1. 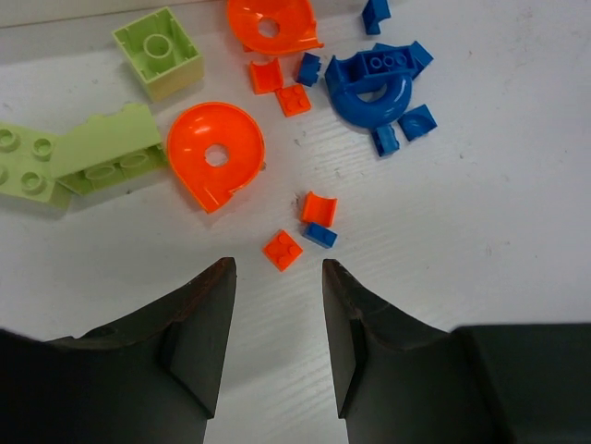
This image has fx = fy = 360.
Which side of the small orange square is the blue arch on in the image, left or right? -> right
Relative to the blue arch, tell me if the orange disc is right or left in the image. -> left
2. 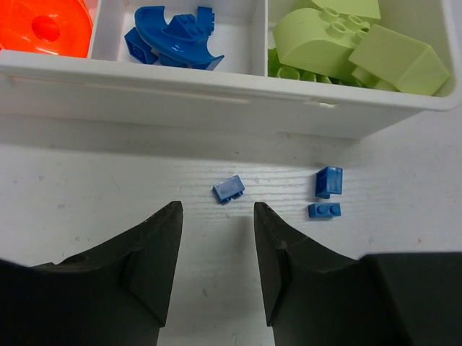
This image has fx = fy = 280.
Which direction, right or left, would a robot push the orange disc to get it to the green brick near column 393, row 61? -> right
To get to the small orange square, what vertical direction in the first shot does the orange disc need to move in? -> down
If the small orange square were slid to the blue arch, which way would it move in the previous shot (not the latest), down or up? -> up
